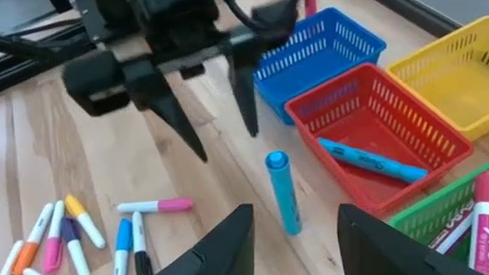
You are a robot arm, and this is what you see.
**If the blue marker at [357, 157] drifted to the left in the image, would it gain clearance from the pink marker at [485, 228]?**
yes

**Exchanging the pink marker at [485, 228] with the blue marker at [357, 157], does the pink marker at [485, 228] travel toward the image's right or left side?**
left

**Sorting by position in the frame with the lowest in the image listed first, which of the blue marker at [357, 157] or the pink marker at [485, 228] comes first?**
the pink marker

